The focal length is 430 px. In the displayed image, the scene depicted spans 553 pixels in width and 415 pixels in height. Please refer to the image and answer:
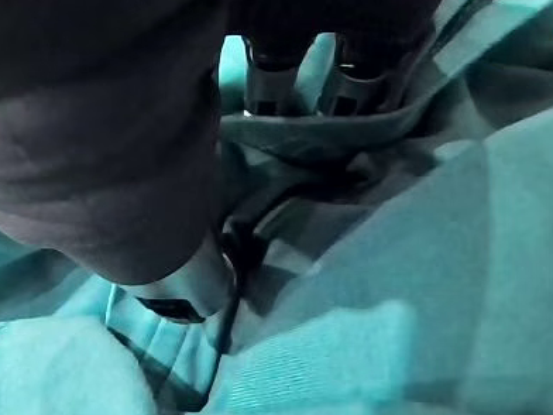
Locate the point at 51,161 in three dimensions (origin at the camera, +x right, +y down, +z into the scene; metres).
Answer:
(-0.031, -0.006, 0.055)

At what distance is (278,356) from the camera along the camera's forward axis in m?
0.091

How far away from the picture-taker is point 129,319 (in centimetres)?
10.7

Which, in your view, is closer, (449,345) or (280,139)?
(449,345)

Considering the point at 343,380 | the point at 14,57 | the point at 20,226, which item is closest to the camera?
the point at 14,57

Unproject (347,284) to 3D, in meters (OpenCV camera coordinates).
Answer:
(0.016, 0.017, 0.097)

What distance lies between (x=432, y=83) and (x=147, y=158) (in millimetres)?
97

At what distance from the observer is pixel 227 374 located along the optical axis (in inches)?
3.67

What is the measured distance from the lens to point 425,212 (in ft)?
0.345

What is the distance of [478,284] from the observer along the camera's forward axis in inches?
3.84

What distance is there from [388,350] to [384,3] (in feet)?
0.220

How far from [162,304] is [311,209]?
0.161 feet

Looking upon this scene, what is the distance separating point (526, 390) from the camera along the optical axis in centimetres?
9.2

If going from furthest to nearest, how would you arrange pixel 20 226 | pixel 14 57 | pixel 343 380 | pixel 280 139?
pixel 280 139
pixel 343 380
pixel 20 226
pixel 14 57

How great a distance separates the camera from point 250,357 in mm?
93

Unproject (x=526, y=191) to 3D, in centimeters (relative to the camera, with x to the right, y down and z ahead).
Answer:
(5.6, -0.3, 10.9)

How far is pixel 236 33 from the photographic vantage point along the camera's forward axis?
0.092 meters

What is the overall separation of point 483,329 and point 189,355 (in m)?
0.065

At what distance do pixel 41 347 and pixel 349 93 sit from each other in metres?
0.098

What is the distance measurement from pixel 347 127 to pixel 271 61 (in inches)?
1.13

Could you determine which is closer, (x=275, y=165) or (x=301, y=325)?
(x=301, y=325)

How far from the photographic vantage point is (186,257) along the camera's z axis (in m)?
0.083
